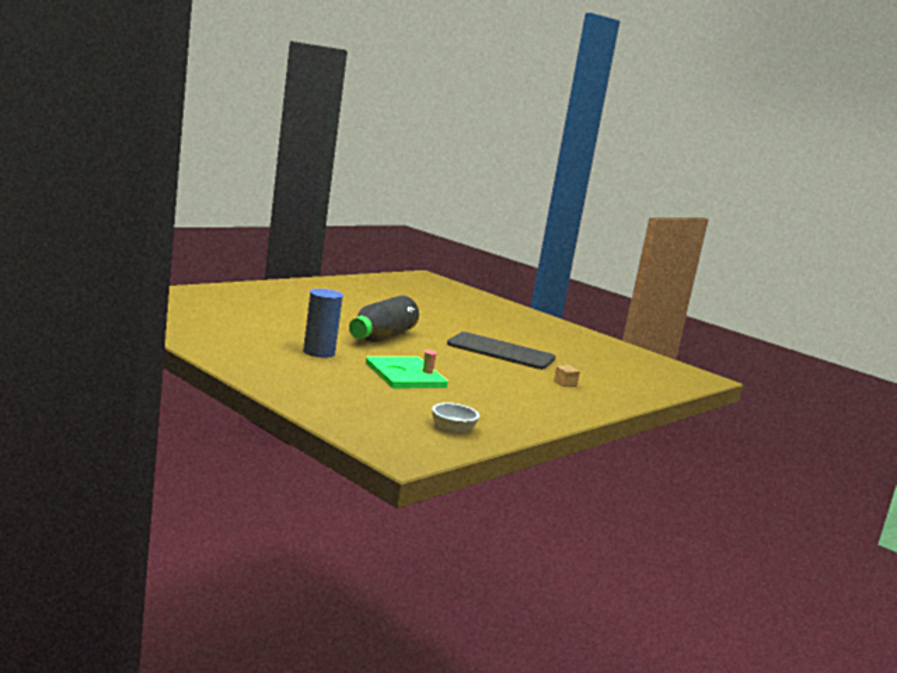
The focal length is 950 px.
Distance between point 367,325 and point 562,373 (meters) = 0.28
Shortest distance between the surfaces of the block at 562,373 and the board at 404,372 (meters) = 0.18
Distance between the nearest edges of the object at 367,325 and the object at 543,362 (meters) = 0.06
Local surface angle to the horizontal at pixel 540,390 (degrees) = 0
